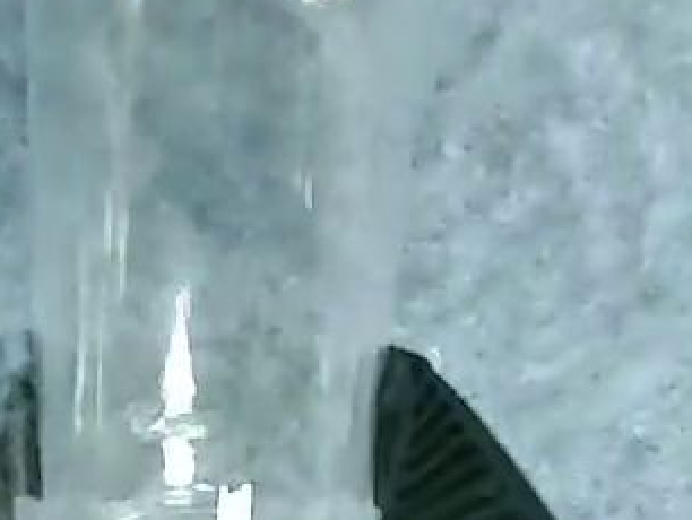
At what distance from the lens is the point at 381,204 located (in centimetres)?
13.0

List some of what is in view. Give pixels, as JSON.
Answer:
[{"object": "clear bottle", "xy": [213, 100]}]

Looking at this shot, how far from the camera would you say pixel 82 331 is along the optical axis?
0.13 m

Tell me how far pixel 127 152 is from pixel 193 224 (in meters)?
0.01

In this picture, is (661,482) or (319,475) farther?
(661,482)

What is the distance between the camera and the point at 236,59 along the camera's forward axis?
4.57 inches

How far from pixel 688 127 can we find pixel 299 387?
0.202 feet

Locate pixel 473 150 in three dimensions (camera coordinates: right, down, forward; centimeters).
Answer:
(1.7, -1.4, 13.5)

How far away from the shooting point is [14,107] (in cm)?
12.1

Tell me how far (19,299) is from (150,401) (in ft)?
0.07

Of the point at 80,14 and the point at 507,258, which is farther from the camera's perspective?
the point at 507,258

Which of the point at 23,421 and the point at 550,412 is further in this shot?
the point at 550,412

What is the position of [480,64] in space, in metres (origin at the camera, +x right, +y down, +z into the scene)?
(0.017, -0.025, 0.131)

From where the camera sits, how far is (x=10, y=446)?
104mm

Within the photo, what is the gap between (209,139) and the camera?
0.391ft

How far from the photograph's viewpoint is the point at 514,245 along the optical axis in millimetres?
141

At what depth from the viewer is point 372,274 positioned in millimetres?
133

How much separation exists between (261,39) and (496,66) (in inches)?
1.29
